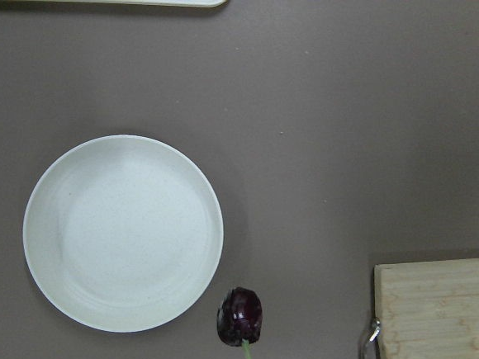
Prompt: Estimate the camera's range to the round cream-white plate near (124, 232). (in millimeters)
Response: 408 mm.

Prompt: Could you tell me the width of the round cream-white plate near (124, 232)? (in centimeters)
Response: Probably around 19.8 cm.

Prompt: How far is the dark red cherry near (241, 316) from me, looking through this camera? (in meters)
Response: 0.184 m or so.

